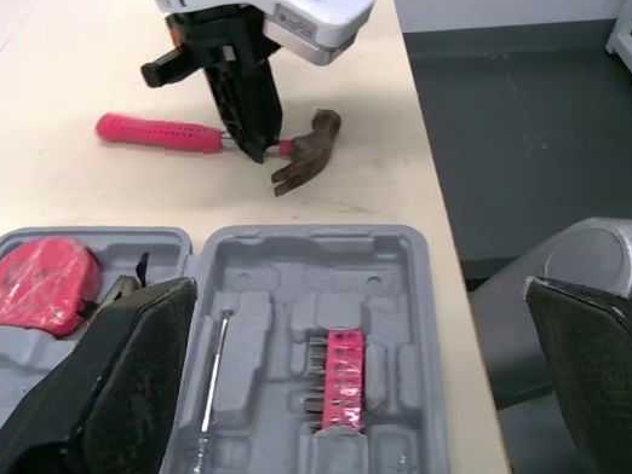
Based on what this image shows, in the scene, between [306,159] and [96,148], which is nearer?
[306,159]

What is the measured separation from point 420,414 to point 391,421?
1.4 cm

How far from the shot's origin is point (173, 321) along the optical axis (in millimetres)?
87

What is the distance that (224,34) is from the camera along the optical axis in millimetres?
258

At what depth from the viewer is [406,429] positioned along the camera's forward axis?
0.202m

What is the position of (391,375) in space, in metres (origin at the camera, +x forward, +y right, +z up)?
(0.207, 0.033, -0.061)

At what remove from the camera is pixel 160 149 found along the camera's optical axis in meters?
0.352

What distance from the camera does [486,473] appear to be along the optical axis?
7.59 inches

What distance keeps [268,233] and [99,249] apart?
0.318 ft

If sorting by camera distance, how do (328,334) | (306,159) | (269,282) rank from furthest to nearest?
(306,159) → (269,282) → (328,334)

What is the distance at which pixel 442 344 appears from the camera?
23.1cm

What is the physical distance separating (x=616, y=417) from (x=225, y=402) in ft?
0.535

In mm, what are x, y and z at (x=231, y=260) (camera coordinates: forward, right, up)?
(265, -46, -13)

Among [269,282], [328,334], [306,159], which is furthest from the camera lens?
[306,159]

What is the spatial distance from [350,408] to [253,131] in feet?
0.620

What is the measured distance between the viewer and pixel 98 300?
0.261 metres

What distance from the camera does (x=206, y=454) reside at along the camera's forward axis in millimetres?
195

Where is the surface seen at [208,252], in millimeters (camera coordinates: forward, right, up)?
(253, -57, -8)

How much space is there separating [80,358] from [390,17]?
0.455 metres

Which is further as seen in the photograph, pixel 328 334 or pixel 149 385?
pixel 328 334

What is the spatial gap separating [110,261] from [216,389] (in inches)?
4.42

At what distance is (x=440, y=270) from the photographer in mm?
259

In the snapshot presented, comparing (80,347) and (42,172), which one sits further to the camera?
(42,172)
